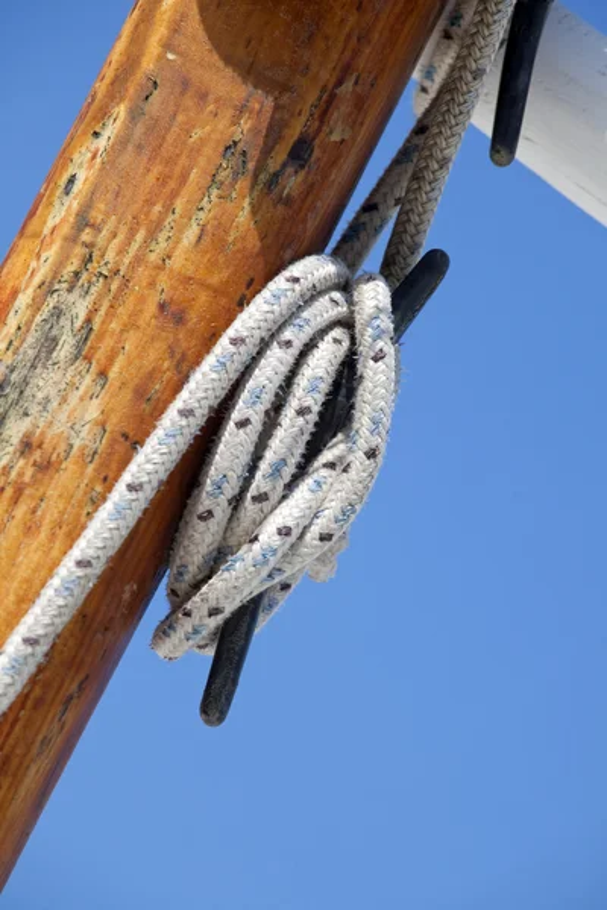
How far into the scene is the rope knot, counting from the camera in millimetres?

631 mm

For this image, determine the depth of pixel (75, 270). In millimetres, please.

604 mm

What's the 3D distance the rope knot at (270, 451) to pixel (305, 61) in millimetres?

123 mm

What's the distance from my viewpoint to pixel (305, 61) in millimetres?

614 mm

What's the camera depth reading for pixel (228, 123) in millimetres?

609 mm

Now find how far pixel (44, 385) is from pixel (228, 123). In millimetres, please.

99 mm

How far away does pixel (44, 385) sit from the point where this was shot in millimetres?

602 mm

